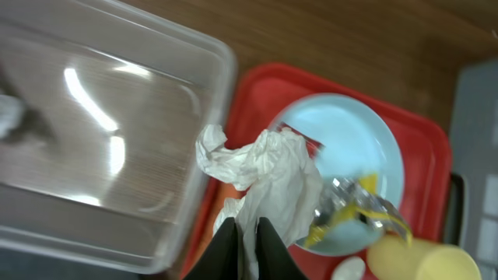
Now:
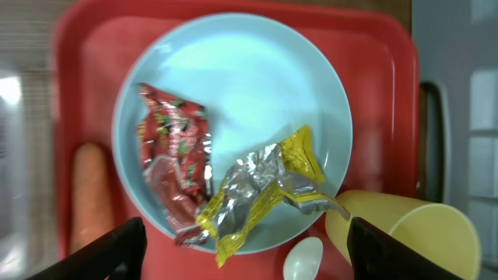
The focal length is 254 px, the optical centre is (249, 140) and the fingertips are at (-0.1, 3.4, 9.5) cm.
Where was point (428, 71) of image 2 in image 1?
[457, 167]
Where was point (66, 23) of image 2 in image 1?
[252, 74]
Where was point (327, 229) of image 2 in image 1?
[369, 259]
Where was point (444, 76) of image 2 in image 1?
[468, 174]
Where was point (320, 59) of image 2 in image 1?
[389, 136]
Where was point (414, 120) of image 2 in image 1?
[442, 197]
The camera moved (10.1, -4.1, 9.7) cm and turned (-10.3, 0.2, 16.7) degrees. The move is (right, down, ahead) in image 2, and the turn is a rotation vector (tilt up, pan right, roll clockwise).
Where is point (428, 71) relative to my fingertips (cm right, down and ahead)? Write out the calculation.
Same point in image 1: (457, 167)
Lens distortion: small, but the point shifts too little to triangulate reliably
Depth ≈ 22.7 cm
Right of the camera ≈ 16.3 cm
Down from the camera ≈ -6.3 cm
Offset = (right, down, depth) - fingertips = (16.3, -6.3, 22.7) - (-0.1, 3.4, 9.5) = (16.4, -9.7, 13.2) cm
Would closing now pinch that exact spot? no
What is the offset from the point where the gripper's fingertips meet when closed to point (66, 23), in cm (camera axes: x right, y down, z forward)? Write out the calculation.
Same point in image 1: (252, 74)
Lens distortion: small
Corrected for the turn = (252, 74) rotated by (10.3, -0.2, -16.7) degrees = (224, 25)
Parallax in x = 224 - 66 = 158 px
Pixels from centre = 224 - 249 = -25 px
Depth = (focal length * move right - pixels from centre * move ahead) / parallax = (254 * 10.1 - (-25) * 9.7) / 158 = (2565.4 - (-242.5)) / 158 = 2807.9 / 158 = 17.8 cm
Right of the camera ≈ -13.0 cm
Down from the camera ≈ -8.4 cm
Offset = (right, down, depth) - fingertips = (-13.0, -8.4, 17.8) - (-0.1, 3.4, 9.5) = (-12.9, -11.8, 8.3) cm
Would closing now pinch that exact spot? no
